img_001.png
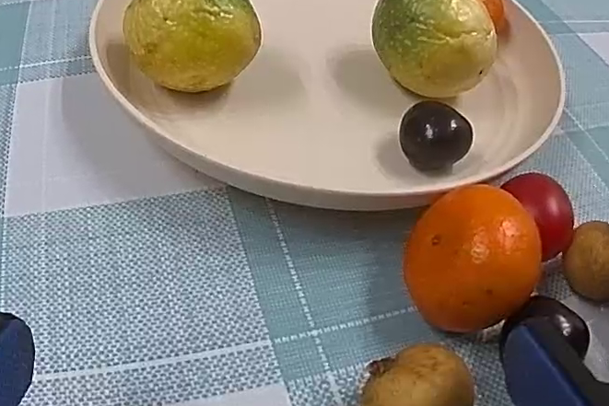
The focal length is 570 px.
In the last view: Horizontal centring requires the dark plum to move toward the left.
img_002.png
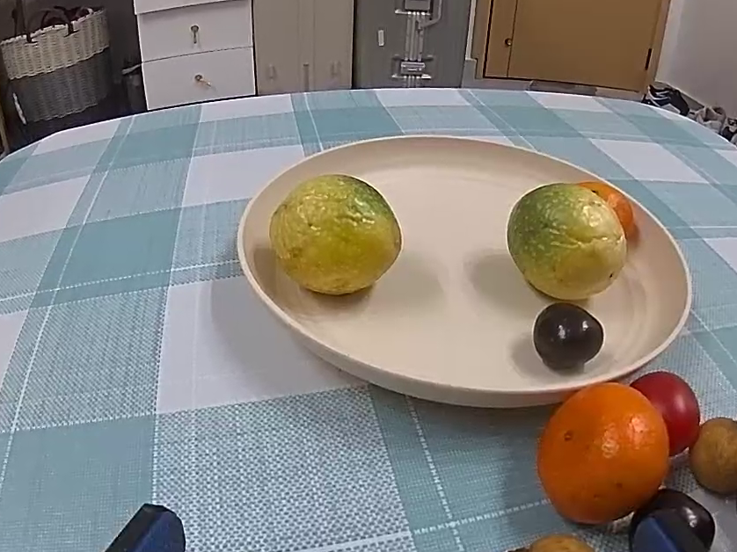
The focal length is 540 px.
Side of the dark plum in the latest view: right.
